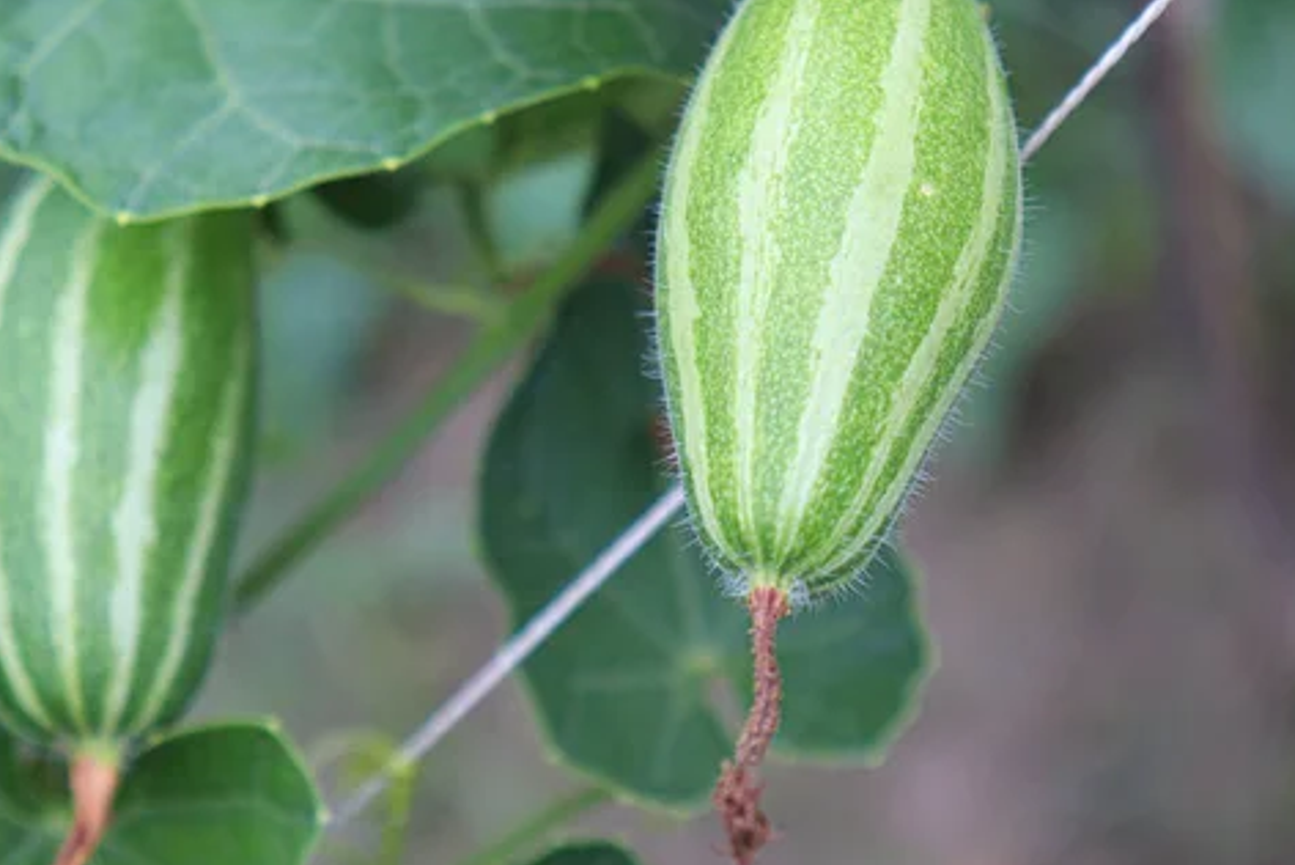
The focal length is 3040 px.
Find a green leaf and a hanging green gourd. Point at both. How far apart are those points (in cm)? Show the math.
Green leaf: pixel (668, 589), depth ≈ 39.4 cm
Hanging green gourd: pixel (829, 264), depth ≈ 27.0 cm
Gap in the image plane ≈ 3.7 cm
Depth gap = 39.4 - 27.0 = 12.4 cm
Straight-line distance = √(gap in the image plane² + depth gap²) = √(3.7² + 12.4²) = 12.9 cm
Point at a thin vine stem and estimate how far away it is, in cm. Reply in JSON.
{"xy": [454, 385], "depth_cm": 37.9}
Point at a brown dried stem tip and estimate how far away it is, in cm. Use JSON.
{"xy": [753, 737], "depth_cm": 26.7}
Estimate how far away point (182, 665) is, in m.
0.34
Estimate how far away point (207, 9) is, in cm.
35.4
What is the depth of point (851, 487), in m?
0.27
